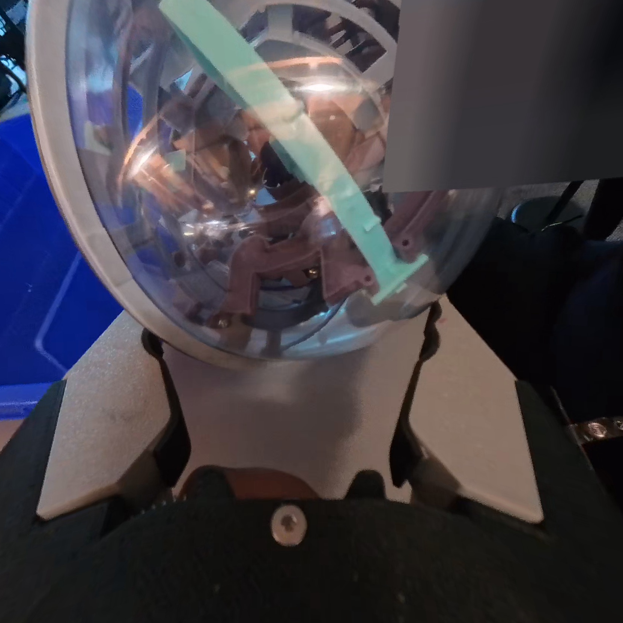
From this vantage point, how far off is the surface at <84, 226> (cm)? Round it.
Close to 7 cm.

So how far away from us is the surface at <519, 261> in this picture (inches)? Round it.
It's about 15 in away.

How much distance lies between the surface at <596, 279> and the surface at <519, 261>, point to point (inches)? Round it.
Roughly 3 in.

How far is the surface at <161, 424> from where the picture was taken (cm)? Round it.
That's 7 cm.

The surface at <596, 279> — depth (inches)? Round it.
13 in.

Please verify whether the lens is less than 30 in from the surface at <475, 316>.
Yes.

